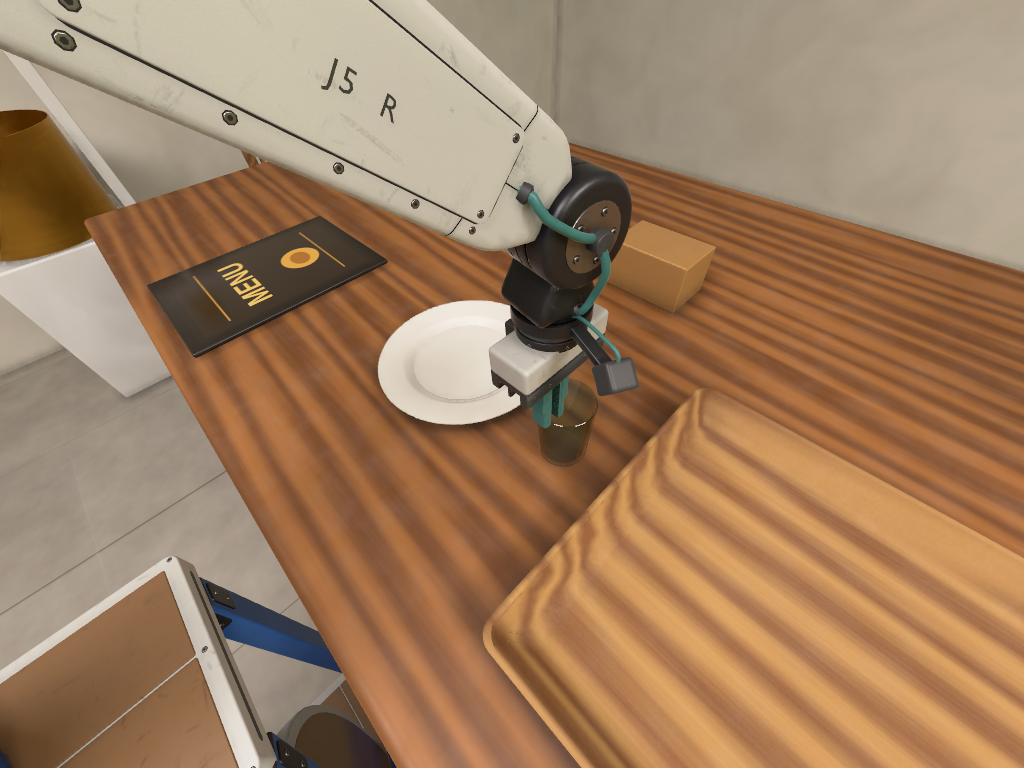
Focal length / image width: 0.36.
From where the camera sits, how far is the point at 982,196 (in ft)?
6.47

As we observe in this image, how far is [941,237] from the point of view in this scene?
2155 millimetres

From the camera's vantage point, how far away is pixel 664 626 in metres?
0.40

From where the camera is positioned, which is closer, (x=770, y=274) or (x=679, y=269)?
(x=679, y=269)

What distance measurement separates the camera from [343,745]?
597 millimetres

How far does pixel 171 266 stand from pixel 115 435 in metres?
1.16

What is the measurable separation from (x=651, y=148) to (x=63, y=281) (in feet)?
11.01

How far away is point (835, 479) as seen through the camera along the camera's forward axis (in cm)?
46.8

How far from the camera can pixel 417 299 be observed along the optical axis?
78.2 cm

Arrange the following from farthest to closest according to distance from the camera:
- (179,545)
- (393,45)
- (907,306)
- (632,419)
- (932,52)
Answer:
(932,52) → (179,545) → (907,306) → (632,419) → (393,45)

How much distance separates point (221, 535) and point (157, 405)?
0.78 m

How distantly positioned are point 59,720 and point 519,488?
0.46 meters

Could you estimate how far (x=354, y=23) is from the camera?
0.13m

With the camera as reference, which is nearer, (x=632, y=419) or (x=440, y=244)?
(x=632, y=419)

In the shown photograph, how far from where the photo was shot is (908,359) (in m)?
0.62

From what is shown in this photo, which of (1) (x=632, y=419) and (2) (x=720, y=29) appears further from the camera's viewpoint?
(2) (x=720, y=29)

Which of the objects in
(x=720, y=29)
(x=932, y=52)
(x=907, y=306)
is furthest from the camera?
(x=720, y=29)

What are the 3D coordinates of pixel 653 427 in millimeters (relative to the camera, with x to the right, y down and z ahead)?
(199, 61, 563)

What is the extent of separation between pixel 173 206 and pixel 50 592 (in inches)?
47.90

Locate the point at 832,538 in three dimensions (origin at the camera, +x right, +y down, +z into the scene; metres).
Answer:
(0.358, 0.172, 0.447)

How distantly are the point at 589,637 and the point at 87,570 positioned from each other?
5.490ft

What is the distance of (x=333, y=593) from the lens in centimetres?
44.0

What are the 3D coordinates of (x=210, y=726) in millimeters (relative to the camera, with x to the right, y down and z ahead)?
(-254, 289, 337)
